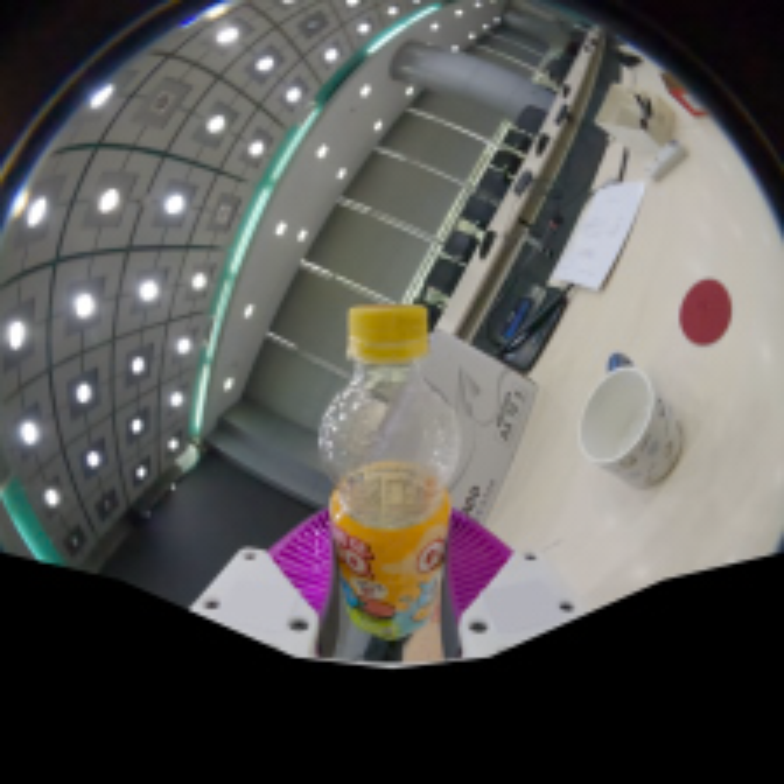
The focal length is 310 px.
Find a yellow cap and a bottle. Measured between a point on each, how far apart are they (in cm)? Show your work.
Yellow cap: pixel (397, 327), depth ≈ 9.3 cm
Bottle: pixel (397, 544), depth ≈ 10.1 cm
Difference across the image ≈ 7.5 cm
Depth difference = 10.1 − 9.3 = 0.8 cm
Straight-line distance = √(difference across the image² + depth difference²) = √(7.5² + 0.8²) = 7.5 cm
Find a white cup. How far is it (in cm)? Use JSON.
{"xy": [628, 428], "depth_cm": 25.4}
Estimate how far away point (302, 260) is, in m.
4.870
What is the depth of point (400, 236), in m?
4.780
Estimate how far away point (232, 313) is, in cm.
351.1
